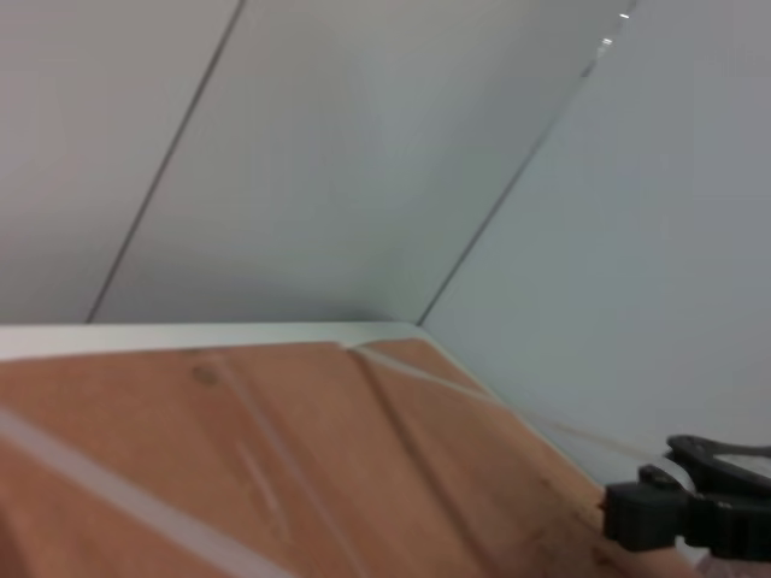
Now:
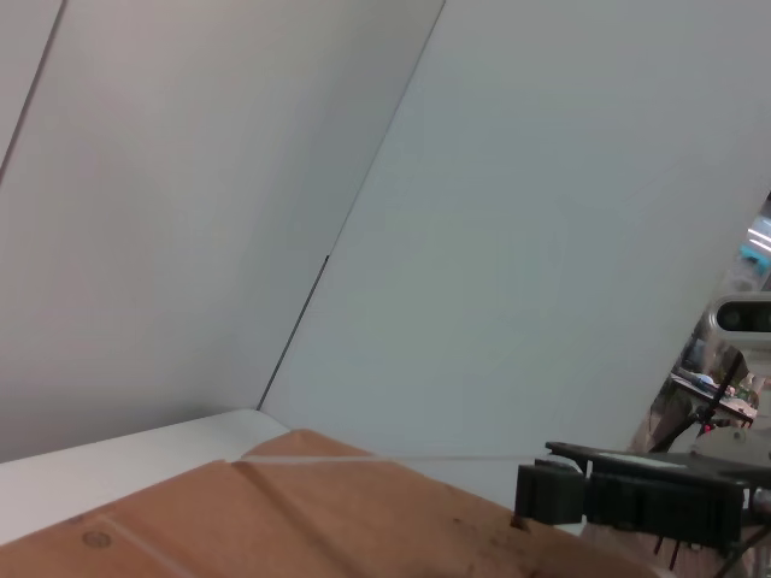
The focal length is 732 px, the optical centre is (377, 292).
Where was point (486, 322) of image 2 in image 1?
[679, 270]
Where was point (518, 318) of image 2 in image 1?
[718, 270]
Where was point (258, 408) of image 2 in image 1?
[418, 324]
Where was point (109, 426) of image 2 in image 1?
[278, 312]
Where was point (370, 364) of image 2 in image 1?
[539, 298]
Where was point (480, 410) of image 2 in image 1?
[654, 363]
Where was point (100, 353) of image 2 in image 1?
[282, 238]
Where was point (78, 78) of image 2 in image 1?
out of view
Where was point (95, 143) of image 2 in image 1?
[311, 19]
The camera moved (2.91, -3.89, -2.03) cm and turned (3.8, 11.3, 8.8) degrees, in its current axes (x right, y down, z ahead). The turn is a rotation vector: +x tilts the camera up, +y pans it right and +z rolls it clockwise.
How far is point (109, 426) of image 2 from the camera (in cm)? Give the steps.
In image 1: (278, 312)
Lens distortion: small
Without the rotation = (278, 312) rotated by (-3.8, -11.3, -8.8) degrees = (133, 390)
Shift in y = 390 - 426 = -36 px
Pixels from centre = 390 - 292 = 98 px
Depth = (focal length × move down - pixels from centre × move ahead) / shift = (732 × (-3.89) - 98 × (-2.03)) / (-36) = (-2847.48 - (-198.94)) / (-36) = -2648.54 / (-36) = 73.6 cm
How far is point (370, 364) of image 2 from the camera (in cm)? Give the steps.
In image 1: (539, 298)
Lens distortion: small
Without the rotation = (539, 298) rotated by (-3.8, -11.3, -8.8) degrees = (395, 332)
Shift in y = 332 - 364 = -32 px
Pixels from centre = 332 - 292 = 40 px
Depth = (focal length × move down - pixels from centre × move ahead) / shift = (732 × (-3.89) - 40 × (-2.03)) / (-32) = (-2847.48 - (-81.2)) / (-32) = -2766.28 / (-32) = 86.4 cm
